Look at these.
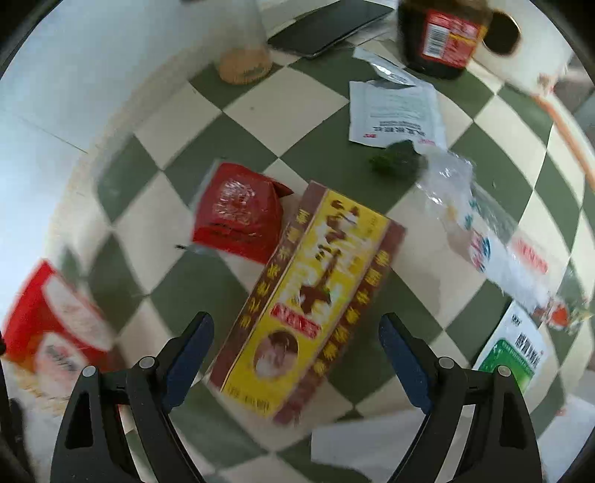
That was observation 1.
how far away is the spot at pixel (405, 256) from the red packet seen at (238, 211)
98 millimeters.
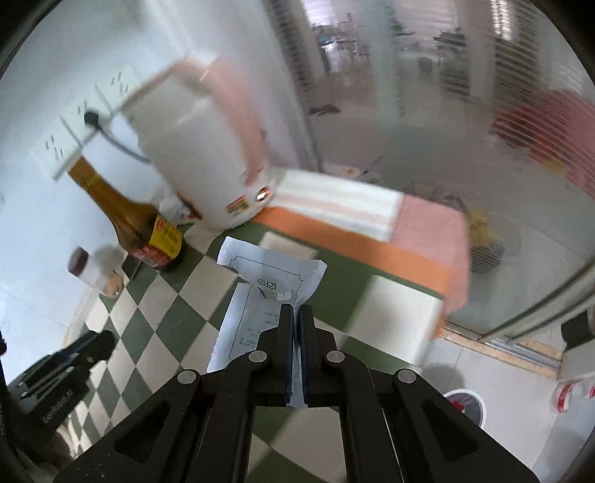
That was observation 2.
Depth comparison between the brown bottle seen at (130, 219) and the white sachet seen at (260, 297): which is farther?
The brown bottle.
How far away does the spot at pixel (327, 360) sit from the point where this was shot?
74 millimeters.
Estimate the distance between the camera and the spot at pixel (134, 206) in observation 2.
256 millimeters.
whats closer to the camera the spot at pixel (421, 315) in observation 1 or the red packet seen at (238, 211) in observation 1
The spot at pixel (421, 315) in observation 1.
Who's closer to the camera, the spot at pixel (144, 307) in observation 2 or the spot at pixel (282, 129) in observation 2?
The spot at pixel (144, 307) in observation 2.
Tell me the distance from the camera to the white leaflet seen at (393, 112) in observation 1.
121 millimeters.
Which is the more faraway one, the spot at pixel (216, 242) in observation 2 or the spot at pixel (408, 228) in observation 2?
The spot at pixel (216, 242) in observation 2.
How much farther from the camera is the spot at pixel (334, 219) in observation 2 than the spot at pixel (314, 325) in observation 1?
169 millimeters.
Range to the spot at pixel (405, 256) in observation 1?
113 millimeters.
